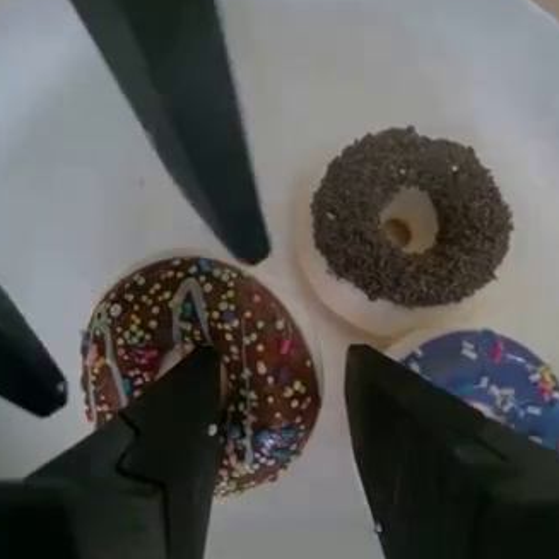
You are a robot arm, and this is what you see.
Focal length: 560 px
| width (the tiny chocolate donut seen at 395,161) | 4 centimetres |
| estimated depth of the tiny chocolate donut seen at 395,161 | 12 centimetres |
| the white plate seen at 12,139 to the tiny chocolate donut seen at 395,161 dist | 9 centimetres |
